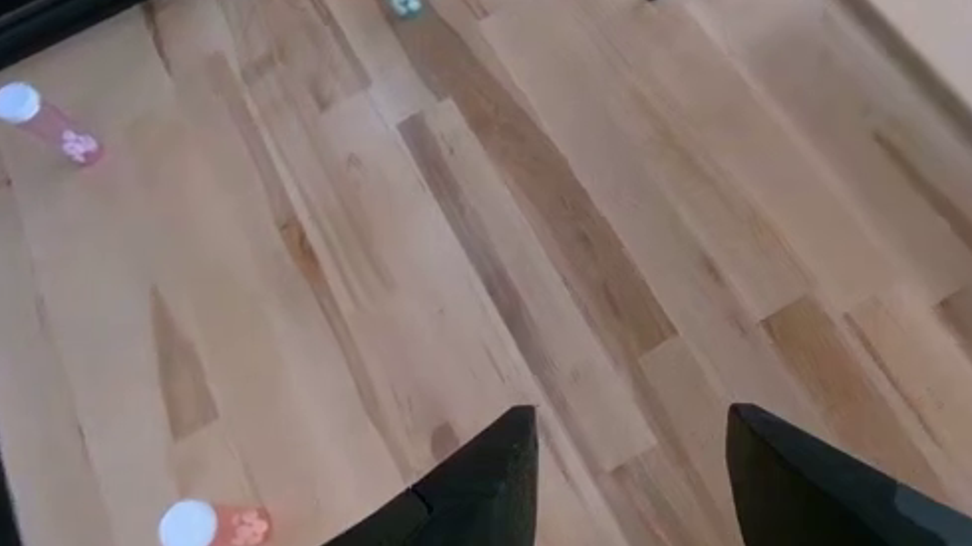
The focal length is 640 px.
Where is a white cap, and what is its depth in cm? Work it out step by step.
Location: (185, 529)
Endpoints: (160, 530), (215, 530)
Size in pixels = 215 - 160 = 55 px
Real size: about 2.8 cm
Distance from the camera = focal length * real size / size in pixels = 640 * 2.8 / 55 = 32.6 cm
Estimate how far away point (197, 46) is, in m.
0.48
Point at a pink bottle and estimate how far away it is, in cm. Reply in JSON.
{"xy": [18, 104], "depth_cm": 39.3}
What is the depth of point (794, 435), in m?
0.09
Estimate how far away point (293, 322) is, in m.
0.41
